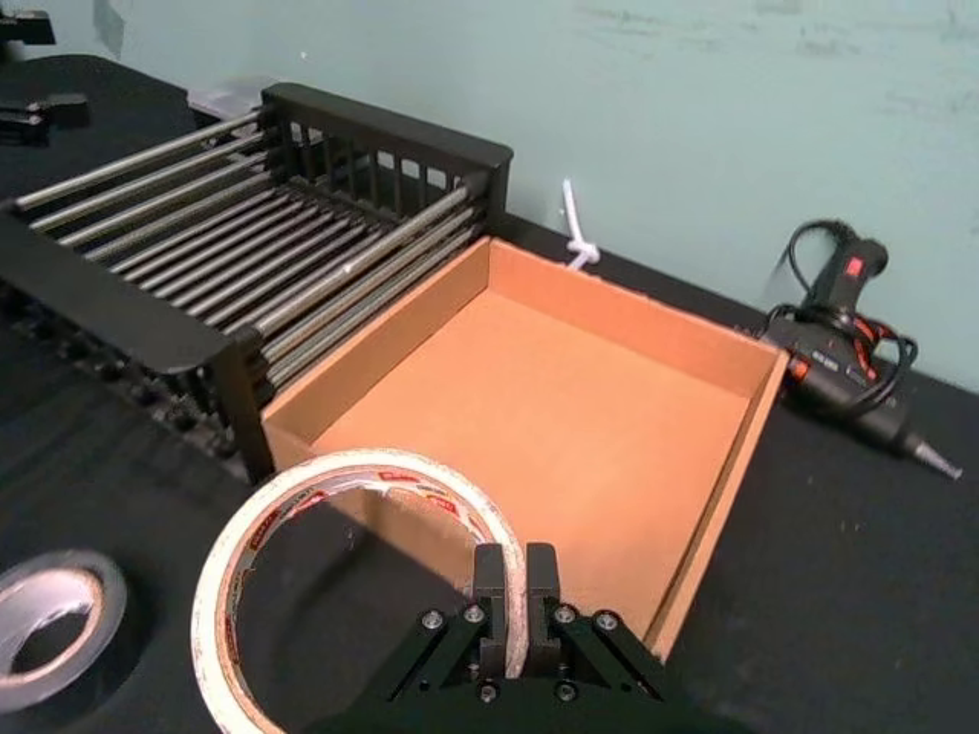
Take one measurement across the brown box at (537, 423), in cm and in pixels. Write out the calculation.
Actual span ≈ 20.1 cm
Endpoints: (348, 341), (730, 507)
Span in the image = √((730 - 348)² + (507 - 341)²) = 417 px
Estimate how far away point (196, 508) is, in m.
0.285
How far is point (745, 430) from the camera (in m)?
0.306
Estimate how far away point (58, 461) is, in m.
0.300
